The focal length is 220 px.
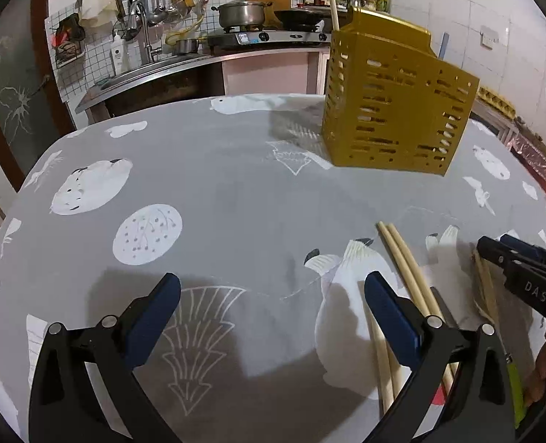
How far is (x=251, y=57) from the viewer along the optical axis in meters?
0.810

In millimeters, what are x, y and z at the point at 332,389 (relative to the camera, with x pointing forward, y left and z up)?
(91, -31, -88)

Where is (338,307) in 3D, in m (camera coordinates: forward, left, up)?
(0.122, -0.038, -0.051)

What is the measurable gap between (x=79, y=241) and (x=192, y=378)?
151 millimetres

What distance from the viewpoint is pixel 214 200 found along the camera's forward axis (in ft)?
0.577

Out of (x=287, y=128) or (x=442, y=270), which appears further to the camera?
(x=287, y=128)

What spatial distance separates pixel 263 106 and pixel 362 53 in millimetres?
185

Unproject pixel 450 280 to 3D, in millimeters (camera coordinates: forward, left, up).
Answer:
(125, -133, -46)

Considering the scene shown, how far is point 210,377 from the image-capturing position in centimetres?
9.5

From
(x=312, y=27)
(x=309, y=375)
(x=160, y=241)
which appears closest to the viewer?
(x=309, y=375)

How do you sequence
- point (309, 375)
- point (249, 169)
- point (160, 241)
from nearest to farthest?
point (309, 375), point (160, 241), point (249, 169)

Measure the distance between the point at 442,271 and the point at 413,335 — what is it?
103 millimetres

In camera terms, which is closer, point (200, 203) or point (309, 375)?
point (309, 375)

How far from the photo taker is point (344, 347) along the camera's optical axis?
10.6cm

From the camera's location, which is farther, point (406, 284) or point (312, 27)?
point (312, 27)

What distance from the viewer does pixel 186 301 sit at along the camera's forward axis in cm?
12.3

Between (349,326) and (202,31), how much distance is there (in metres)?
1.547

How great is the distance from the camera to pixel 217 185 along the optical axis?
0.187 m

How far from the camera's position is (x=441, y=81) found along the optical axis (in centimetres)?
13.0

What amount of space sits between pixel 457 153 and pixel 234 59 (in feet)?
2.971

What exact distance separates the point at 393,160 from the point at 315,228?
0.401 ft

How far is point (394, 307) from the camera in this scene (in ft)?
0.262

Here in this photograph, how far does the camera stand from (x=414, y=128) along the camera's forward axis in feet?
0.566
